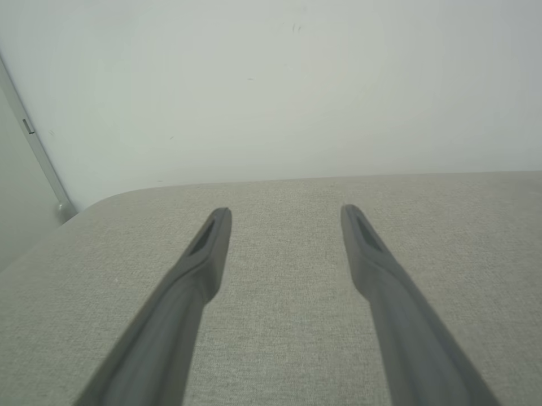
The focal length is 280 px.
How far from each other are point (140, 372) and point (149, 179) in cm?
77.3

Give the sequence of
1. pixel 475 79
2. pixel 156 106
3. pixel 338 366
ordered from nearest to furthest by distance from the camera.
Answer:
1. pixel 338 366
2. pixel 475 79
3. pixel 156 106

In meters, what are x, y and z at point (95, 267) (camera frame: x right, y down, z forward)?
(-0.205, 0.075, 0.343)

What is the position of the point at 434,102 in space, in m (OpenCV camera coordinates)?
(0.361, -0.222, 0.563)

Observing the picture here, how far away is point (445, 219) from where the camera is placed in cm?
32.4

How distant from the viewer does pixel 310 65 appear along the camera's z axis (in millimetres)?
562

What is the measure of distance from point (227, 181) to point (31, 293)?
46.3 centimetres

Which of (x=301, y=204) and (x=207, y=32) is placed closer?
(x=301, y=204)

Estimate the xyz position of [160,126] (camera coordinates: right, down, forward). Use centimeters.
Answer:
(-26.1, -18.5, 68.2)

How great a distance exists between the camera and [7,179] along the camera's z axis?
2.223ft

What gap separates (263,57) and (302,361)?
558 millimetres

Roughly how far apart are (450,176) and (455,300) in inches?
11.31

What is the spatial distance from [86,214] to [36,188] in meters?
0.39

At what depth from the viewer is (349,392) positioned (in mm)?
188

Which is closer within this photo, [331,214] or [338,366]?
[338,366]

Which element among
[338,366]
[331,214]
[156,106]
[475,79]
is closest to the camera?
[338,366]

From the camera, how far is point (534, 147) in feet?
1.90

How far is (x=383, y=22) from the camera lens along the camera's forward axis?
19.82 inches

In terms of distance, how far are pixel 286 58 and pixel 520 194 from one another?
0.48 metres

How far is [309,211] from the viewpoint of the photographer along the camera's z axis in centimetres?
38.2

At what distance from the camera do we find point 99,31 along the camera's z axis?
591 mm

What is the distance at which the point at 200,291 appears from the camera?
8.2 centimetres

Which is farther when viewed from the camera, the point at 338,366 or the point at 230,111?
the point at 230,111
